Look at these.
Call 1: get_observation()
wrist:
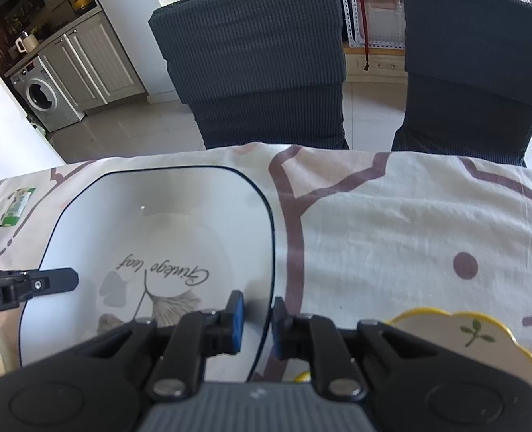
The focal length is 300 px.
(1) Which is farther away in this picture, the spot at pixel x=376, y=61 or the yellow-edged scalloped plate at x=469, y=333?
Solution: From the camera's viewpoint, the farther of the spot at pixel x=376, y=61 and the yellow-edged scalloped plate at x=469, y=333 is the spot at pixel x=376, y=61.
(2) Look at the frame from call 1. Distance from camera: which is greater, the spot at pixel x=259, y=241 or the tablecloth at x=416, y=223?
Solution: Of the spot at pixel x=259, y=241 and the tablecloth at x=416, y=223, the one farther from the camera is the tablecloth at x=416, y=223.
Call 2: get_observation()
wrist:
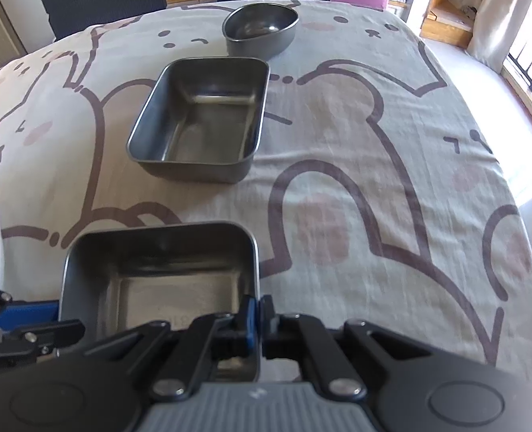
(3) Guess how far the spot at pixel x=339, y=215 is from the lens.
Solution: The distance from the camera to the spot at pixel x=339, y=215 is 9.3 inches.
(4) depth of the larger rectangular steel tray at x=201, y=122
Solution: The picture puts the larger rectangular steel tray at x=201, y=122 at a depth of 11.1 inches.
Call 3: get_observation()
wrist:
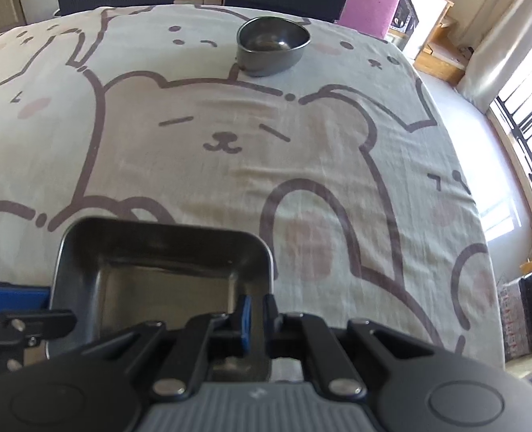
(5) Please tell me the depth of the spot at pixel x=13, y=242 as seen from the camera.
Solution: Measured from the camera, the spot at pixel x=13, y=242 is 7.8 inches away.
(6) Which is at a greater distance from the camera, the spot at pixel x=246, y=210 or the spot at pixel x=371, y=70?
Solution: Looking at the spot at pixel x=246, y=210 and the spot at pixel x=371, y=70, the one further back is the spot at pixel x=371, y=70.
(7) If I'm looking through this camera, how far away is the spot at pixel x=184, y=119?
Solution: The camera is separated from the spot at pixel x=184, y=119 by 11.4 inches.
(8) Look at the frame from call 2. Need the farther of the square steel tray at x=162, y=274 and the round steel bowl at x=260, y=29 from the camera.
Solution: Of the square steel tray at x=162, y=274 and the round steel bowl at x=260, y=29, the one sitting further away is the round steel bowl.
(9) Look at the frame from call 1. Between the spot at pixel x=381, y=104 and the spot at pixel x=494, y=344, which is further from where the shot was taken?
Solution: Between the spot at pixel x=381, y=104 and the spot at pixel x=494, y=344, the one that lies farther from the camera is the spot at pixel x=381, y=104.
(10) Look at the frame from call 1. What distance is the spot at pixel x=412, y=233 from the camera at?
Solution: From the lens, the spot at pixel x=412, y=233 is about 7.7 inches away.
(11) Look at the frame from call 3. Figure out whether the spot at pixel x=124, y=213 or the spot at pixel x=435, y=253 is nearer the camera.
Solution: Of the spot at pixel x=435, y=253 and the spot at pixel x=124, y=213, nearest the camera position is the spot at pixel x=124, y=213.
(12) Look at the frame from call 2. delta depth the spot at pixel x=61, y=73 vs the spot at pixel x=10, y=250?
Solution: The camera's distance to the spot at pixel x=61, y=73 is greater than its distance to the spot at pixel x=10, y=250 by 5.0 inches.
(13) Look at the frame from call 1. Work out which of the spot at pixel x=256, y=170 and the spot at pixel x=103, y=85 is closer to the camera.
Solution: The nearer to the camera, of the spot at pixel x=256, y=170 and the spot at pixel x=103, y=85, is the spot at pixel x=256, y=170.
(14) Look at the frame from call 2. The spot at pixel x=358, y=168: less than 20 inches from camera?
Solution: Yes
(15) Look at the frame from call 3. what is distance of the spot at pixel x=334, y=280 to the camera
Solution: Relative to the camera, the spot at pixel x=334, y=280 sits at a depth of 9.3 inches.
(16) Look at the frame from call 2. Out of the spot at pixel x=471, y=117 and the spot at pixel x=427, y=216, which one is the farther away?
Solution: Depth comparison of the spot at pixel x=471, y=117 and the spot at pixel x=427, y=216: the farther is the spot at pixel x=471, y=117.
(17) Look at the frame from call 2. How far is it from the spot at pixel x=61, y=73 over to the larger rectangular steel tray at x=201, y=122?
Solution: The 3D distance between the spot at pixel x=61, y=73 and the larger rectangular steel tray at x=201, y=122 comes to 11.7 inches.
